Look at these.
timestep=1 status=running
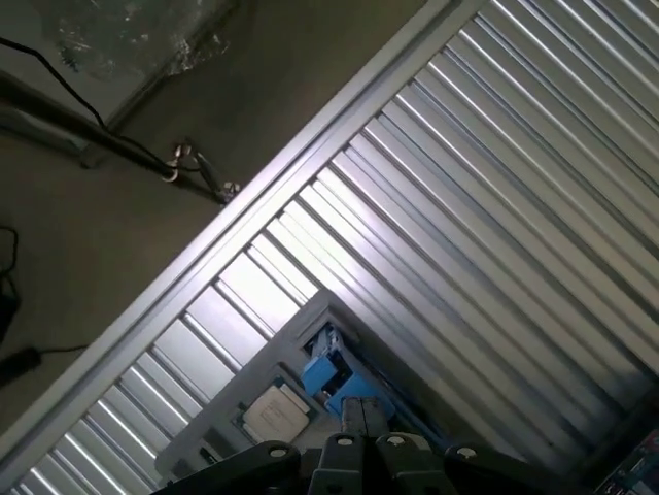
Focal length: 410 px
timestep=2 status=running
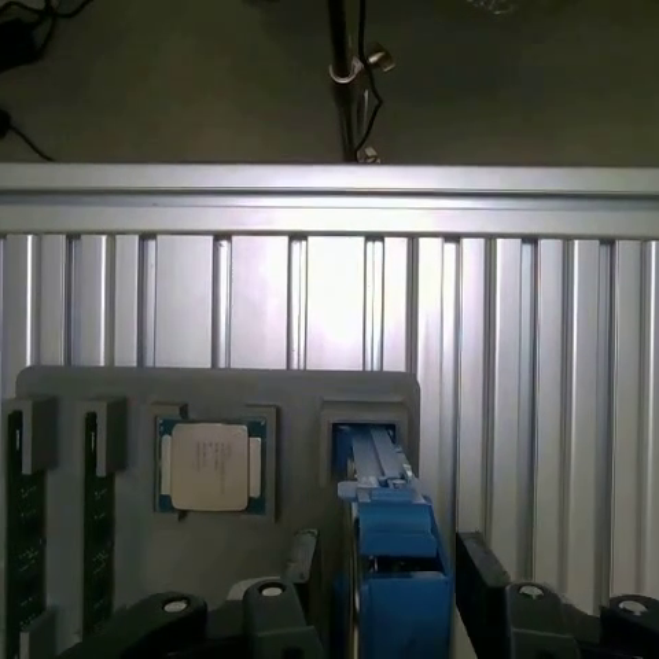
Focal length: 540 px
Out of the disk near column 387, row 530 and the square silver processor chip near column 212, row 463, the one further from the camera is the square silver processor chip.
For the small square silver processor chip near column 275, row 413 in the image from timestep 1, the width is 49 mm.
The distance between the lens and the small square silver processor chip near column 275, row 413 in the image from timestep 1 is 319 mm.
